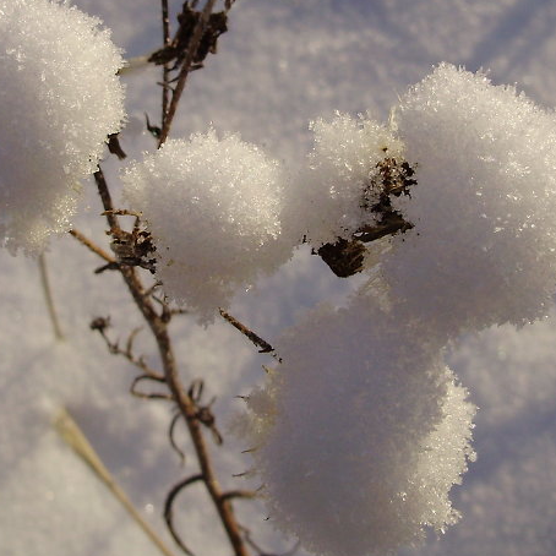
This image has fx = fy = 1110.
Q1. distance camera the snow clump seen at [489, 203]
Answer in a sentence.
A1. The camera is 12.2 centimeters from the snow clump seen at [489, 203].

Q2. Is the separation between the spot at [151, 200] and the camera under 30 centimeters?
A2. yes

Q3. At what distance from the camera does the spot at [70, 83] appear? Answer in a sentence.
A3. That's 12.5 centimeters.

Q4. Give me the depth of the spot at [345, 143]. Tell me briefly.
A4. Around 12.8 centimeters.

Q5. What is the Euclidean distance between the snow clump seen at [489, 203] and the spot at [325, 326]? Answer in a sentence.
A5. It's about 2.4 centimeters.

